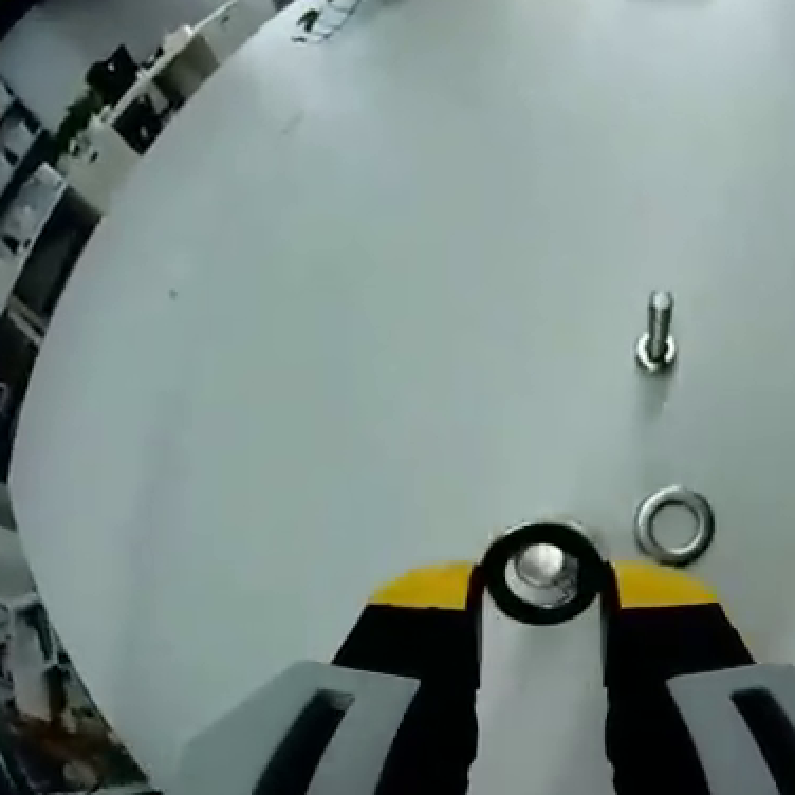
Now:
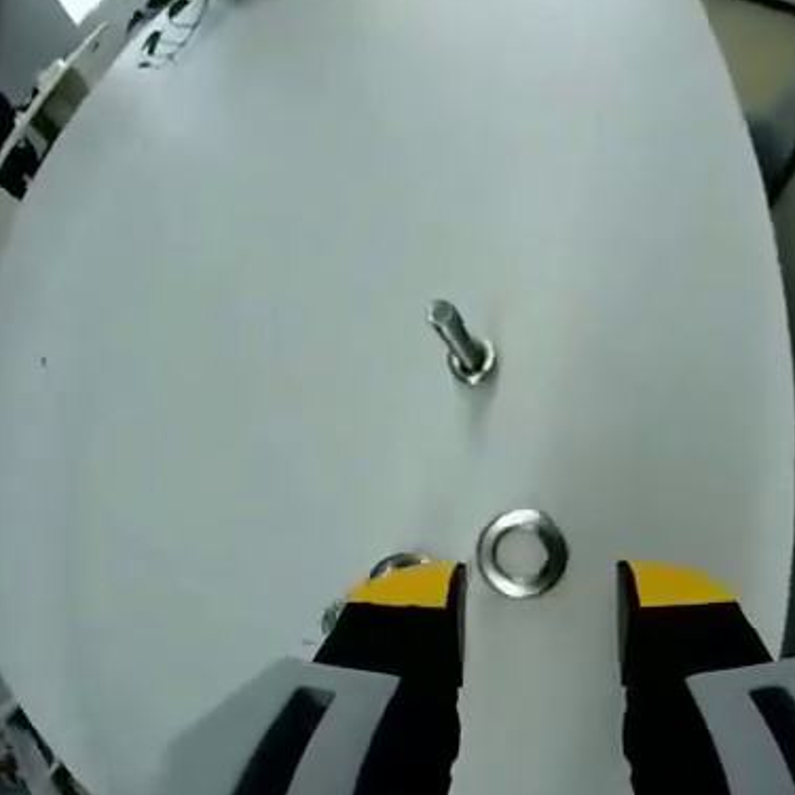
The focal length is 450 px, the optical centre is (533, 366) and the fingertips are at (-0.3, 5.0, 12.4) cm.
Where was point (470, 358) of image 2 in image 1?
[658, 348]
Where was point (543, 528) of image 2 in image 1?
[700, 507]
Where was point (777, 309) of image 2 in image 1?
out of view
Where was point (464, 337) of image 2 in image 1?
[664, 327]
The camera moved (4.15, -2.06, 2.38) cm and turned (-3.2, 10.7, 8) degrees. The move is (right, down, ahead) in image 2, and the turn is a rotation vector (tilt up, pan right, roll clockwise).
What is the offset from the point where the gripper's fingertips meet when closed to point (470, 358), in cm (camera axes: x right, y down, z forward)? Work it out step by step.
Match in image 1: (658, 348)
Lens distortion: small
Without the rotation = (658, 348) rotated by (3.2, -10.7, -8) degrees = (566, 313)
Disparity in x = 566 - 470 = 96 px
Pixels from centre = 566 - 533 = 33 px
Depth = (focal length × move right - pixels from centre × move ahead) / disparity = (450 × 4.15 - 33 × 2.38) / 96 = (1867.5 - 78.54) / 96 = 1788.96 / 96 = 18.6 cm
Right of the camera = (x - centre x) × depth / focal length = (470 - 533) × 18.6 / 450 = -2.6 cm
Down from the camera = (y - centre y) × depth / focal length = (358 - 366) × 18.6 / 450 = -0.3 cm
Offset = (right, down, depth) - fingertips = (-2.6, -0.3, 18.6) - (-0.3, 5.0, 12.4) = (-2.3, -5.3, 6.2) cm
Between the fingers? no
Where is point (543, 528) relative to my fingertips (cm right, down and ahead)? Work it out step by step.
Match in image 1: (700, 507)
Lens distortion: too large to triangulate
Estimated depth ≈ 17.8 cm
Right of the camera ≈ 0.4 cm
Down from the camera ≈ 6.7 cm
Offset = (right, down, depth) - fingertips = (0.4, 6.7, 17.8) - (-0.3, 5.0, 12.4) = (0.7, 1.7, 5.4) cm
Between the fingers? no
